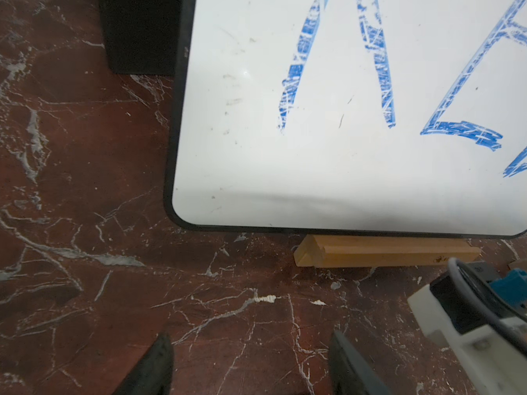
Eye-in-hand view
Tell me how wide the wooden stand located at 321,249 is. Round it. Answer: 1 inch
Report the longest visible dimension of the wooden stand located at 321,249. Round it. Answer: 8 inches
